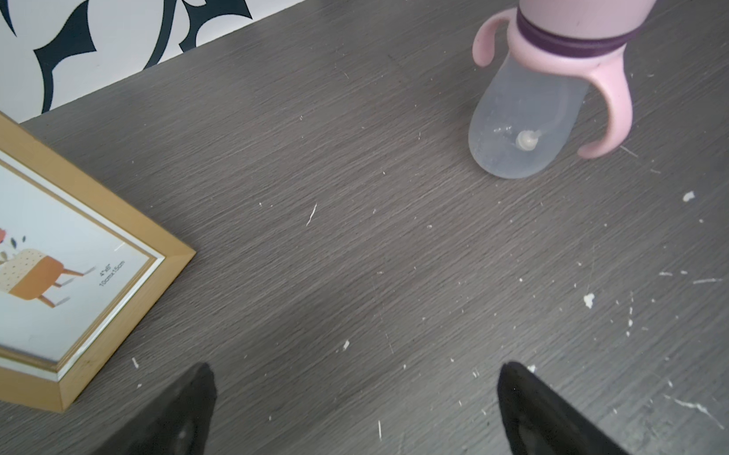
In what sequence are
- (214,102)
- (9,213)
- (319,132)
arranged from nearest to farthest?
(9,213) < (319,132) < (214,102)

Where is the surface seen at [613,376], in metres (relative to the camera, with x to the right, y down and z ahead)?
(0.172, 0.097, 0.219)

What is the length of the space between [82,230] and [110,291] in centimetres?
5.1

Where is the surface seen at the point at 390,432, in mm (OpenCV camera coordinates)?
(17, 133, 212)

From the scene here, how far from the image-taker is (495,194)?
283mm

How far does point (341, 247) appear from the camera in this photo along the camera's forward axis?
27.1 cm

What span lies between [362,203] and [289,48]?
265 mm

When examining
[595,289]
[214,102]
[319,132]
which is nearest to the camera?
[595,289]

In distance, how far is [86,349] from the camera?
22.6 cm

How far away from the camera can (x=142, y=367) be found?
0.785 ft

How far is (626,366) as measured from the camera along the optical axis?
0.723ft

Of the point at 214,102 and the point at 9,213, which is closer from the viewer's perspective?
the point at 9,213

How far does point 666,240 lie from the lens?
255 millimetres

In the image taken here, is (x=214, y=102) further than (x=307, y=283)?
Yes

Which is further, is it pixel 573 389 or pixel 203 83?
pixel 203 83

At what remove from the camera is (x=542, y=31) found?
0.172 m

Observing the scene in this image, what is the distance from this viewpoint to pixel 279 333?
9.58 inches

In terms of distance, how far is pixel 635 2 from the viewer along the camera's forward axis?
14.9 cm

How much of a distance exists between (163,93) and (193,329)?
12.35 inches

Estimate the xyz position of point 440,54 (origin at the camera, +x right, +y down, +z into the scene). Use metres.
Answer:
(0.095, -0.206, 0.370)

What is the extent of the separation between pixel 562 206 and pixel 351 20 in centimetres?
35.9

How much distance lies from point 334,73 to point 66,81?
0.370 meters

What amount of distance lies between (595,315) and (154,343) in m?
0.354
